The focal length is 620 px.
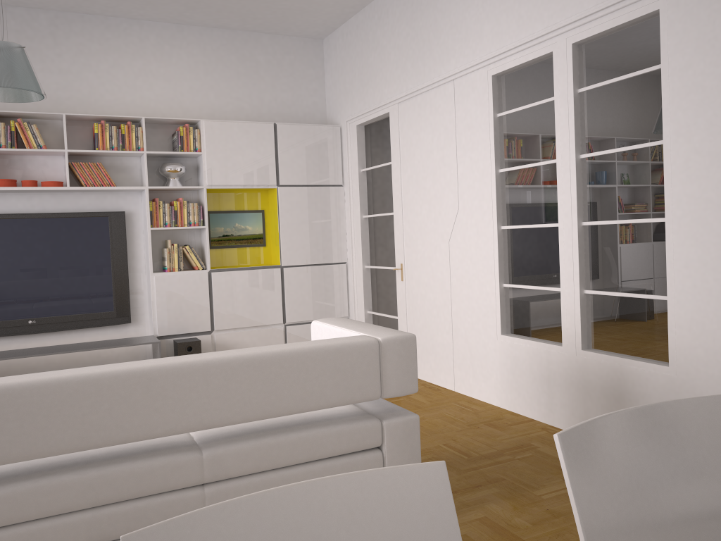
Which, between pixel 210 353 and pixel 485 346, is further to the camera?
pixel 485 346

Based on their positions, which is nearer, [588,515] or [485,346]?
[588,515]

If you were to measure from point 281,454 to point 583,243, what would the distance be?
2.31 meters

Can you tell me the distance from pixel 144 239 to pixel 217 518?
221 inches

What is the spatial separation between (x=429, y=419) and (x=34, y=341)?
12.3 feet

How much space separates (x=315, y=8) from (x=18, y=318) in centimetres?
397

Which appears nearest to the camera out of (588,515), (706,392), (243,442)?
(588,515)

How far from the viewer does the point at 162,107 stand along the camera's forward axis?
6.25 meters

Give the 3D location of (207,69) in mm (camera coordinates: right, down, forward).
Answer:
(-1580, -1939, 6441)

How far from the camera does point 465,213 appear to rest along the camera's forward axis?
4.77 m

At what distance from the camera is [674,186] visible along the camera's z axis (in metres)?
3.16

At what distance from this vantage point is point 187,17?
20.2 feet

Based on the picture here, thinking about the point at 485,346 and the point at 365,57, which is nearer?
the point at 485,346

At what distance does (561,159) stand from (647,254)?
2.68 feet

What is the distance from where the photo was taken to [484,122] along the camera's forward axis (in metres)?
4.51

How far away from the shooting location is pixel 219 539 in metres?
0.83

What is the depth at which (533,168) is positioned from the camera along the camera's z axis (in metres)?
4.14

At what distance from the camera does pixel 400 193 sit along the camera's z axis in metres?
5.63

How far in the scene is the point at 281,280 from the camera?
6.44 m

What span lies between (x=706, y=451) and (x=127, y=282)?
5.57 meters

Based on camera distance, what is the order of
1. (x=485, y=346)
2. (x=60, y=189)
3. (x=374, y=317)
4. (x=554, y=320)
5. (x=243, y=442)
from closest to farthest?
(x=243, y=442) → (x=554, y=320) → (x=485, y=346) → (x=60, y=189) → (x=374, y=317)

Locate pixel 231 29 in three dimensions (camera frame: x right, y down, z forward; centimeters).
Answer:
(-135, -238, 655)

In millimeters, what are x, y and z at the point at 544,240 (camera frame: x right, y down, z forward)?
(1204, -110, 4083)
